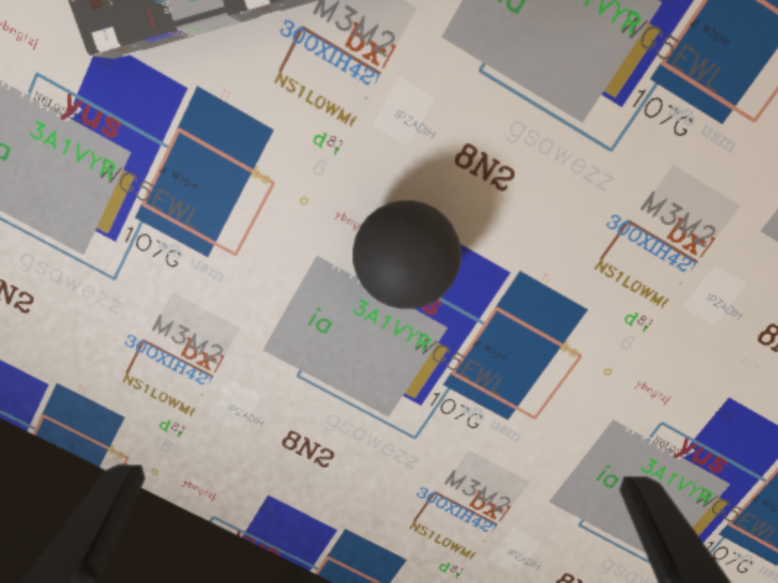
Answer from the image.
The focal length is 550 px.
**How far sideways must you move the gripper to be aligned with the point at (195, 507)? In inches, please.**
4.2in to the left

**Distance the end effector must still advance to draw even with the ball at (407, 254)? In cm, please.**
~11.5cm

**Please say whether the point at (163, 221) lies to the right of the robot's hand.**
Nope

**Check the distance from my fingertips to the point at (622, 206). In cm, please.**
~20.1cm

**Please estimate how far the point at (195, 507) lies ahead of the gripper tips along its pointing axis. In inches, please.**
~4.9in

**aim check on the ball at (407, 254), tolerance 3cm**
Yep

